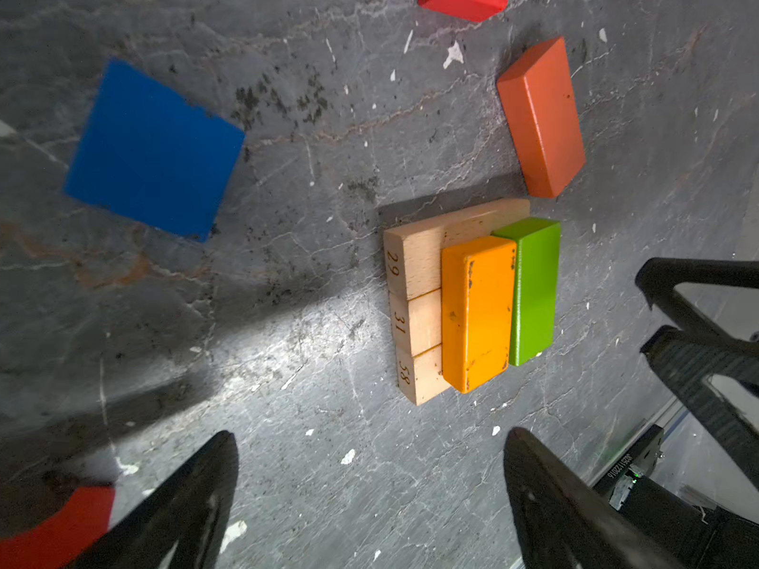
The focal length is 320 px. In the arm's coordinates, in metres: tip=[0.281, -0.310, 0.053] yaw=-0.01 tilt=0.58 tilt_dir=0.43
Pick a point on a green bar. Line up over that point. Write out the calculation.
Green bar: pixel (535, 234)
Spot straight below the gripper: (316, 382)
Offset right in the image ≈ 0.086 m
Offset up in the image ≈ 0.054 m
Image right, in the arm's axes = (cos(yaw), sin(yaw)) = (cos(-0.01), sin(-0.01)) = (1.000, -0.010)
Image up, in the arm's axes = (-sin(yaw), cos(yaw)) = (0.010, 1.000)
Move = offset right · image right + offset up · image up = 0.086 · (1.000, -0.010) + 0.054 · (0.010, 1.000) = (0.087, 0.053) m
Target = tip + move = (0.281, -0.310) + (0.087, 0.053) = (0.368, -0.257) m
Distance to move = √(0.087² + 0.053²) = 0.102 m
Lined up before moving (within 0.02 m)? 0.102 ≥ 0.02, so no
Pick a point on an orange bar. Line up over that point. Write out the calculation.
Orange bar: pixel (478, 263)
Spot straight below the gripper: (316, 382)
Offset right in the image ≈ 0.055 m
Offset up in the image ≈ 0.046 m
Image right, in the arm's axes = (cos(yaw), sin(yaw)) = (cos(-0.01), sin(-0.01)) = (1.000, -0.010)
Image up, in the arm's axes = (-sin(yaw), cos(yaw)) = (0.010, 1.000)
Move = offset right · image right + offset up · image up = 0.055 · (1.000, -0.010) + 0.046 · (0.010, 1.000) = (0.055, 0.045) m
Target = tip + move = (0.281, -0.310) + (0.055, 0.045) = (0.336, -0.265) m
Distance to move = √(0.055² + 0.045²) = 0.071 m
Lined up before moving (within 0.02 m)? 0.071 ≥ 0.02, so no
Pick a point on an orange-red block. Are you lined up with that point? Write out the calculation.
Orange-red block: pixel (535, 84)
Spot straight below the gripper: (316, 382)
Offset right in the image ≈ 0.094 m
Offset up in the image ≈ 0.111 m
Image right, in the arm's axes = (cos(yaw), sin(yaw)) = (cos(-0.01), sin(-0.01)) = (1.000, -0.010)
Image up, in the arm's axes = (-sin(yaw), cos(yaw)) = (0.010, 1.000)
Move = offset right · image right + offset up · image up = 0.094 · (1.000, -0.010) + 0.111 · (0.010, 1.000) = (0.095, 0.110) m
Target = tip + move = (0.281, -0.310) + (0.095, 0.110) = (0.376, -0.200) m
Distance to move = √(0.095² + 0.110²) = 0.145 m
Lined up (within 0.02 m)? 0.145 ≥ 0.02, so no
